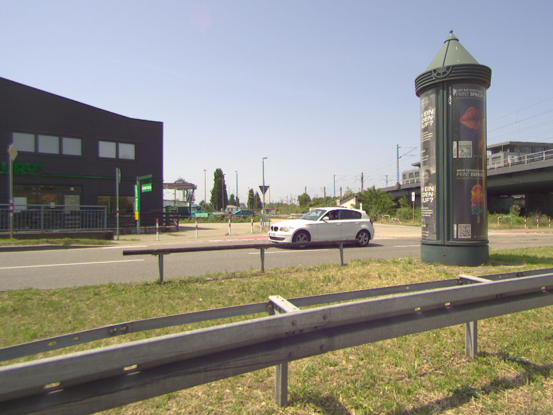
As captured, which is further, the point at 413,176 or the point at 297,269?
the point at 413,176

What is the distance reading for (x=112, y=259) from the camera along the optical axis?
9626 mm

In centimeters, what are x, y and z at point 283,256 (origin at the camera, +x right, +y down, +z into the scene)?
(21, 129, 1023)

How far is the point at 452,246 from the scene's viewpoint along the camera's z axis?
815 centimetres

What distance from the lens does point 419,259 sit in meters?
8.82

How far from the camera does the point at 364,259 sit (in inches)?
344

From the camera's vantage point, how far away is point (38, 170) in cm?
2268

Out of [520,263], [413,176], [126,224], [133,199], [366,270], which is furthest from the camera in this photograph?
[413,176]

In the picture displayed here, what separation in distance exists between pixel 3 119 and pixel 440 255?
23872 mm

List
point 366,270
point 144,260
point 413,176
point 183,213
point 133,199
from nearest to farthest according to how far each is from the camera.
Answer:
point 366,270 → point 144,260 → point 133,199 → point 183,213 → point 413,176

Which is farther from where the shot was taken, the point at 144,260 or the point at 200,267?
the point at 144,260

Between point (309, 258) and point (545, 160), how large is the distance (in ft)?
130

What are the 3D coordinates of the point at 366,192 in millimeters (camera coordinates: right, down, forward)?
(15351, -2401, 62710)

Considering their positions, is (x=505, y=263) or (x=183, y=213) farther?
(x=183, y=213)

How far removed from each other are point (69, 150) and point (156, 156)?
5248 mm

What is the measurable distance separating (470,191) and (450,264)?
1.66 m

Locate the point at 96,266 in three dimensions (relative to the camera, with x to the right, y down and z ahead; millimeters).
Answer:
(-4028, 1264, 8642)

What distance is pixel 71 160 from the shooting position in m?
23.7

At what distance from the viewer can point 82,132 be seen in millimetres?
24070

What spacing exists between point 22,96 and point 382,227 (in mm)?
21404

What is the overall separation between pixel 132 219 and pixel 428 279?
785 inches

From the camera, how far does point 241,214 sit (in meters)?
55.8

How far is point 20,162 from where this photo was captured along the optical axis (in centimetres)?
2210
